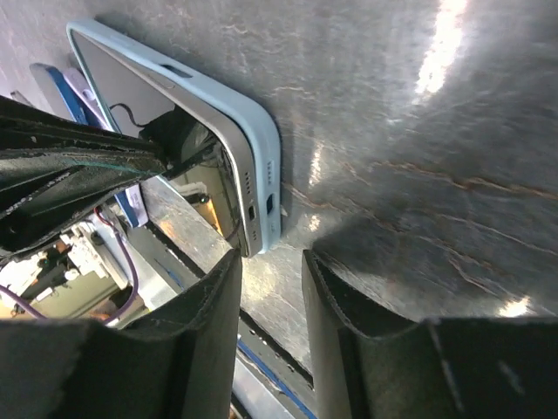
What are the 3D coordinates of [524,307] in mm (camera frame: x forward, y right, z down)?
(86, 63, 25)

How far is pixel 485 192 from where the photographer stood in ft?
0.25

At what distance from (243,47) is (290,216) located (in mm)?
67

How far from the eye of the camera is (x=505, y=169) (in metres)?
0.07

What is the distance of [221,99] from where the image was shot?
11.6 centimetres

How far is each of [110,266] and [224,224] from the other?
2.785 feet

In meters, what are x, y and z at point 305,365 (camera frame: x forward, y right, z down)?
(0.239, 0.020, 0.109)

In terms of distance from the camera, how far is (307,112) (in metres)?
0.10

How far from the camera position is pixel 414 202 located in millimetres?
93

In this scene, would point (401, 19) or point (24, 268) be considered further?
point (24, 268)

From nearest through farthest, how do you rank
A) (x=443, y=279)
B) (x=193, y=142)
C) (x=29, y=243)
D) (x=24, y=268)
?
(x=443, y=279) < (x=193, y=142) < (x=29, y=243) < (x=24, y=268)

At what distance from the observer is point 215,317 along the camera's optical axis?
8.2 centimetres

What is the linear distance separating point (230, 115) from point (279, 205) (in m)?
0.04

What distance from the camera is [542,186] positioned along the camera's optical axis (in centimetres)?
6.8

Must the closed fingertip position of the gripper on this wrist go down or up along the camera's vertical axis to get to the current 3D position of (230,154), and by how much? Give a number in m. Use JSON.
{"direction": "up", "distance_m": 0.039}

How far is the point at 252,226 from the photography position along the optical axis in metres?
0.14

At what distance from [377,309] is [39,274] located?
1577 millimetres

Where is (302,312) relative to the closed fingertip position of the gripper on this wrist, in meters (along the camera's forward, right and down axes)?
(0.044, 0.016, 0.037)

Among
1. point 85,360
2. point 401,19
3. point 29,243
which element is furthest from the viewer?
point 29,243

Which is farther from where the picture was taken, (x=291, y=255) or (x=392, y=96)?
(x=291, y=255)

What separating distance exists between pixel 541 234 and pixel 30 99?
609 mm

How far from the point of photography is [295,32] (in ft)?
0.30

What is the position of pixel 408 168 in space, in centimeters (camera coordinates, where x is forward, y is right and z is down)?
(8.9, 3.4, -1.1)

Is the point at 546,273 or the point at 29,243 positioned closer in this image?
the point at 546,273

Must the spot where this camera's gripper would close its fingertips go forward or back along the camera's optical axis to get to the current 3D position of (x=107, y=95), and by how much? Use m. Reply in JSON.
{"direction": "forward", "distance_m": 0.043}

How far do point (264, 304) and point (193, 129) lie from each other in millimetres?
144

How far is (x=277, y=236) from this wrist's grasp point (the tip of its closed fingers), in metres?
0.01
